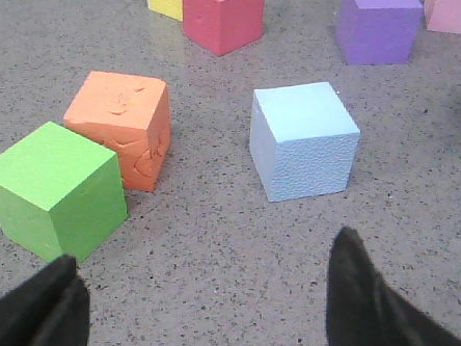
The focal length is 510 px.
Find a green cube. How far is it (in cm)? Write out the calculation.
Pixel: (56, 188)
Edges: (22, 139), (97, 246)
Apparent size = √((97 - 22)² + (246 - 139)²) = 131 px
Real size ≈ 8.5 cm
Distance from the camera = focal length · real size / apparent size = 510 · 8.5 / 131 = 33.1 cm
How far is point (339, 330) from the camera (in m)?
0.11
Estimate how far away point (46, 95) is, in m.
0.47
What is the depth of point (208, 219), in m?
0.37
